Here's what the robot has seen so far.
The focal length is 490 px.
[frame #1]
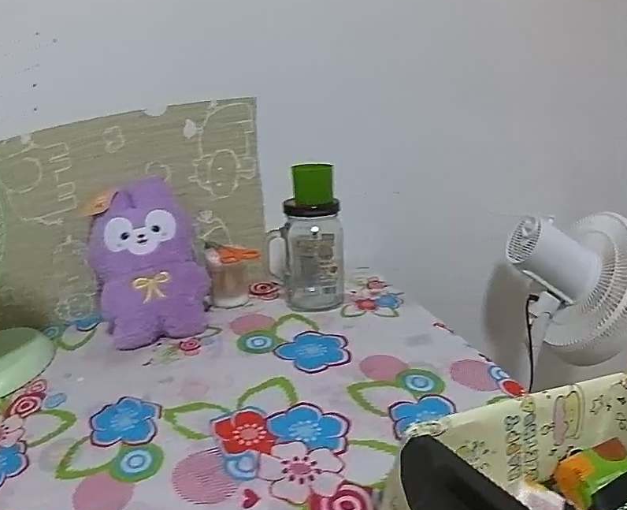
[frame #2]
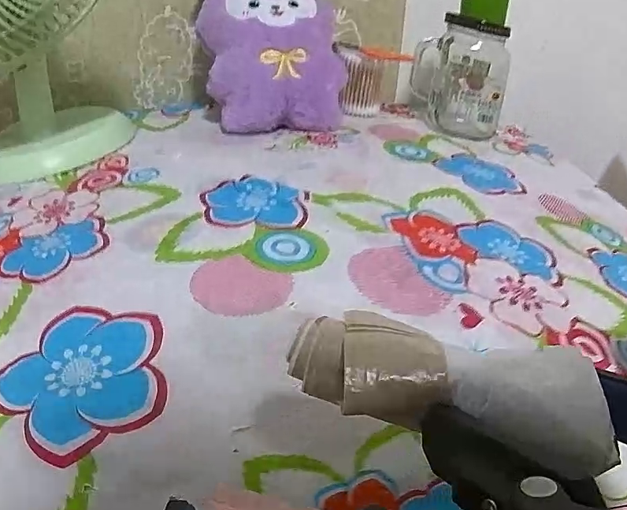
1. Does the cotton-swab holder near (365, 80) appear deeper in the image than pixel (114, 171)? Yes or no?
yes
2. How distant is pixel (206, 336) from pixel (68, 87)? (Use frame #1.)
Approximately 0.390 m.
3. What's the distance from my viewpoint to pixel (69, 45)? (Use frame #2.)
Roughly 0.480 m.
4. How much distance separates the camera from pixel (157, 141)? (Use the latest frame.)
Estimated at 0.443 m.
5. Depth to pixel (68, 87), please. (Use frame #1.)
0.571 m from the camera.
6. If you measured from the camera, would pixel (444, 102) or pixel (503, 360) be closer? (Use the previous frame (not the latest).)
Pixel (444, 102) is nearer.
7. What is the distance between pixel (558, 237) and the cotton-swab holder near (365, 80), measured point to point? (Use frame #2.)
The distance is about 0.282 m.
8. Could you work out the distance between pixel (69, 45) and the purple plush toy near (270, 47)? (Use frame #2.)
Just about 0.243 m.
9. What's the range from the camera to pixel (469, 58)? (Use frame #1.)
Depth: 0.774 m.
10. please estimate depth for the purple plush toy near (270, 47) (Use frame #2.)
The camera is 0.437 m from the purple plush toy near (270, 47).
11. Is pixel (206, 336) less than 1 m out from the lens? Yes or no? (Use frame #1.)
yes
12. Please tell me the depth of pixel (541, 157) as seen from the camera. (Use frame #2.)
Looks like 0.519 m.
